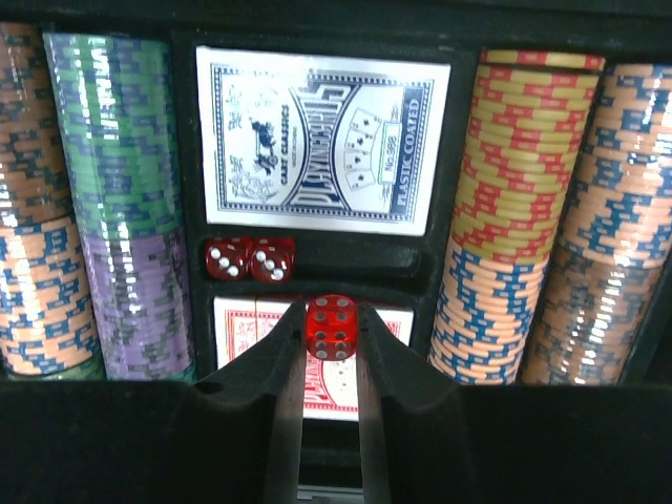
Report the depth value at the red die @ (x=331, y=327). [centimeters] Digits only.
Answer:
15
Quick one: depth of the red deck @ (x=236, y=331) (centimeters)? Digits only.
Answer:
19
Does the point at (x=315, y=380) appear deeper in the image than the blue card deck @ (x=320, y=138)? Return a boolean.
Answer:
True
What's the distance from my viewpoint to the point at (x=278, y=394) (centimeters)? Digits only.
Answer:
9
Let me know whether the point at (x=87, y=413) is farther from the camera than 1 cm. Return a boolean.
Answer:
True
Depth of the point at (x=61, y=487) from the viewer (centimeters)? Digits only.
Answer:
3
